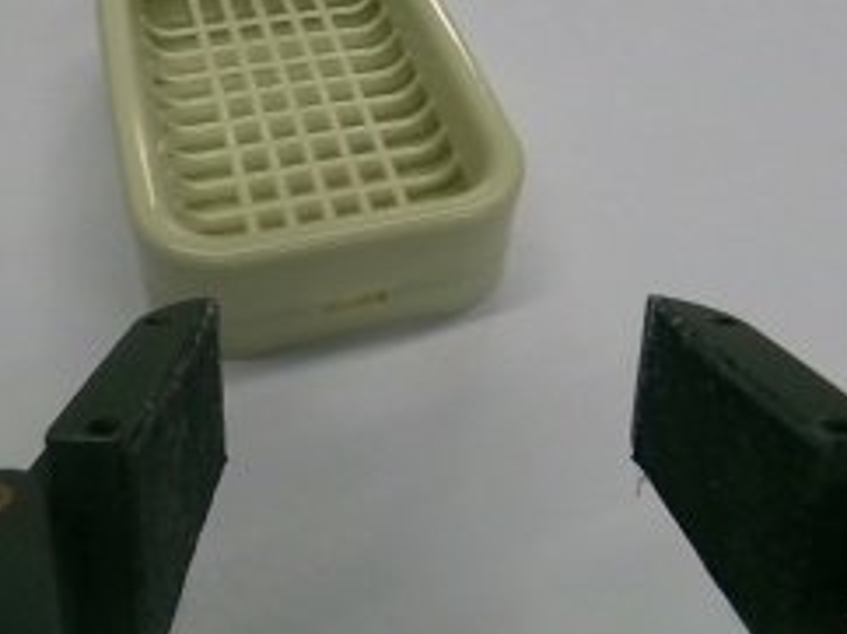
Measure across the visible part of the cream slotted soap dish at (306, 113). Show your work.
Physical size ~ 8.3 cm
Edge pixels: (122, 157), (485, 83)
Size in the image = sqrt((485 - 122)**2 + (157 - 83)**2) = 370 px
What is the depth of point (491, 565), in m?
0.145
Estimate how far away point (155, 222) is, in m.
0.149
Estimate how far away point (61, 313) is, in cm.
17.4
